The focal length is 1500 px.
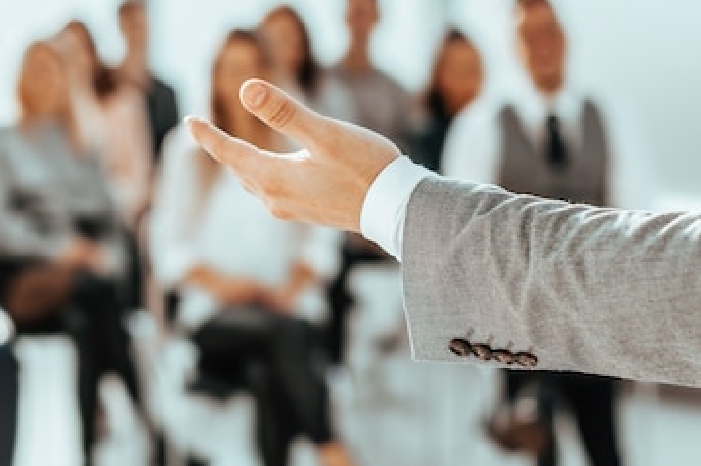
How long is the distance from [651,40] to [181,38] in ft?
6.68

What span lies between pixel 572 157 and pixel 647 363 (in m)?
2.72

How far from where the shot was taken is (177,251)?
3.67 metres

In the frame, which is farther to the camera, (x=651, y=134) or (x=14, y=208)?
(x=651, y=134)

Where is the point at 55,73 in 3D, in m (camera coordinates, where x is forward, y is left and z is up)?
(4.19, 0.83, 0.45)

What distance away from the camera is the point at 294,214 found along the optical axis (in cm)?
101

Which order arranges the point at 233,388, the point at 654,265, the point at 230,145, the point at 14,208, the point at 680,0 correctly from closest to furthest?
the point at 654,265 → the point at 230,145 → the point at 233,388 → the point at 14,208 → the point at 680,0

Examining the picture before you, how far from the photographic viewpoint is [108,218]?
430cm

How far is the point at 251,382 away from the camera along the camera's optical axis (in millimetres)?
3410

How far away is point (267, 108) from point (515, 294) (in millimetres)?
205

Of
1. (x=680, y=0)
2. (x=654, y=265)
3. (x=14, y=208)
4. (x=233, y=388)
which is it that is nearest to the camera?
(x=654, y=265)

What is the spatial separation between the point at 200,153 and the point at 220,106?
12 centimetres

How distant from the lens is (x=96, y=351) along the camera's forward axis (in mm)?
4007

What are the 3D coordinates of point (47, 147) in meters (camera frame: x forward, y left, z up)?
(4.20, 0.86, 0.24)

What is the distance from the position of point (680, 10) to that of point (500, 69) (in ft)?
2.16

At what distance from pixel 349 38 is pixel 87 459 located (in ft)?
6.37

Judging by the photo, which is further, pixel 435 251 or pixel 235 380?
pixel 235 380

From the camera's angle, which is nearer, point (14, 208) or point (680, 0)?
point (14, 208)

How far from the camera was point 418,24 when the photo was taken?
5.80 m

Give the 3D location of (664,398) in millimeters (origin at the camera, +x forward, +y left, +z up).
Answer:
(5120, -1058, -557)

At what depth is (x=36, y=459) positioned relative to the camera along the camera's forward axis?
4.32 meters

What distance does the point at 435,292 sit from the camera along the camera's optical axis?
0.92 metres

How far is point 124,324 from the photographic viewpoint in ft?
13.4
